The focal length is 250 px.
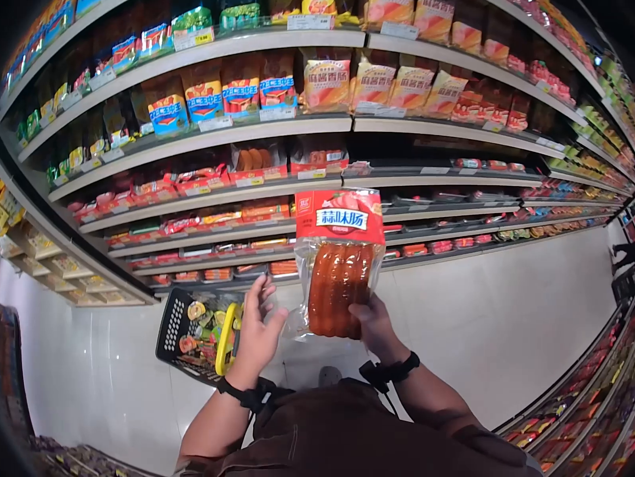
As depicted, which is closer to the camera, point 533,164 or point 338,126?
point 338,126

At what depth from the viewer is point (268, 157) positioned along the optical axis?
70.9 cm

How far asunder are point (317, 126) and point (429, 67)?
34.1cm

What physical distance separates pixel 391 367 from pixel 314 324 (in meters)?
0.16

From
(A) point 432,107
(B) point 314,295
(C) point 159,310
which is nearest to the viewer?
(B) point 314,295

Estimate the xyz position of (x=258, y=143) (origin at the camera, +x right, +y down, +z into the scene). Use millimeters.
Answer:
(-172, -273, 652)

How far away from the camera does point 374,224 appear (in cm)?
40.4

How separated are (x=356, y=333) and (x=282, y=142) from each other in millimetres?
572

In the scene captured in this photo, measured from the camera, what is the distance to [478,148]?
0.88 m

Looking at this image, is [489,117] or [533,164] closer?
[489,117]

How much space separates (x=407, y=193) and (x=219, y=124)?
0.79 meters

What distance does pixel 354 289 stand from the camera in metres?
0.40

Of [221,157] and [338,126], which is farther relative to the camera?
[221,157]

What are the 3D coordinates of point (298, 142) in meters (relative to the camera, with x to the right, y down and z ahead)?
(-0.064, -0.314, 0.760)

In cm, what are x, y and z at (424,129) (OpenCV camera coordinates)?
(37.4, -39.3, 75.2)

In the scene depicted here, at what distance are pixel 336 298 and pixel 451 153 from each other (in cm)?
85.6

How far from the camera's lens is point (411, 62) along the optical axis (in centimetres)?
45.2

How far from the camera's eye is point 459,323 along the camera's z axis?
4.589 ft

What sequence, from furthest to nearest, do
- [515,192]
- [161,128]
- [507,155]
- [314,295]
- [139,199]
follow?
[515,192]
[507,155]
[139,199]
[161,128]
[314,295]

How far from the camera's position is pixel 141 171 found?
68.0 cm

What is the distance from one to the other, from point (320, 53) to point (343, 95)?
132mm

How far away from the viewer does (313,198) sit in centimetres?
40.2

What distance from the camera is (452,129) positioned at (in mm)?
763
